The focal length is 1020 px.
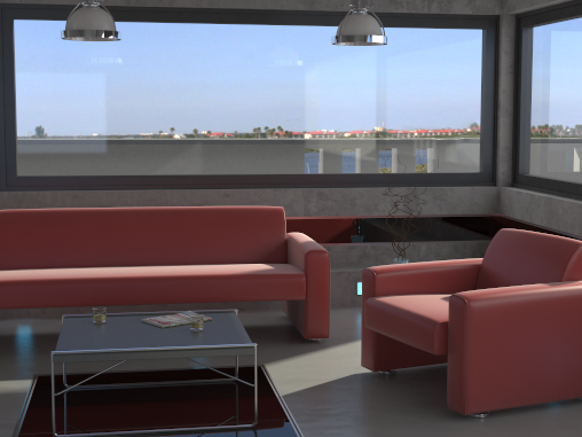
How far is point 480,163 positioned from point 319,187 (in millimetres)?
1492

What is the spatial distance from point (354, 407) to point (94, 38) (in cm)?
308

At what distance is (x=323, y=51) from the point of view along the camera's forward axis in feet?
28.5

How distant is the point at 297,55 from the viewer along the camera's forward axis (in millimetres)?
8648

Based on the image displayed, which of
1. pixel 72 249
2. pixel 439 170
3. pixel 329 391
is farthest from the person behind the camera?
pixel 439 170

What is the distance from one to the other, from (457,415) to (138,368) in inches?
83.7

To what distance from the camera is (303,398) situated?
5754 millimetres

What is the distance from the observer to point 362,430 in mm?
5169

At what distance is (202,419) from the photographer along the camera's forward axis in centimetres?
538

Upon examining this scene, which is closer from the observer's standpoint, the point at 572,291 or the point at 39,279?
the point at 572,291

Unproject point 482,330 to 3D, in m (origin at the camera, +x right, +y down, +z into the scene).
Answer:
(1.00, 0.58, 5.26)

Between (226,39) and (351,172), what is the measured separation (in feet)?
5.11

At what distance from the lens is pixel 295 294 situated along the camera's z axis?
6.96 m

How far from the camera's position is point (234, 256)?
768 centimetres

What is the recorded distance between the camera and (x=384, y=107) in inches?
347

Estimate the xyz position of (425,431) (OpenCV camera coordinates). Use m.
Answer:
(0.68, 1.08, 5.14)

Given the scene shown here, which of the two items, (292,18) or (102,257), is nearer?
(102,257)

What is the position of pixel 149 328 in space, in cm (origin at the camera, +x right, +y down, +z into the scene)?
(-78, 61, 563)

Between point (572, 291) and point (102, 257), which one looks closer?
point (572, 291)

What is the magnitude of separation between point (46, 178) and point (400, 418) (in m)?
4.18

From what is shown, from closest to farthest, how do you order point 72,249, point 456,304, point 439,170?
point 456,304 < point 72,249 < point 439,170

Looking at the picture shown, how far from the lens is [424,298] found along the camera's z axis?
236 inches

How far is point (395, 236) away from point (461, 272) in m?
2.44
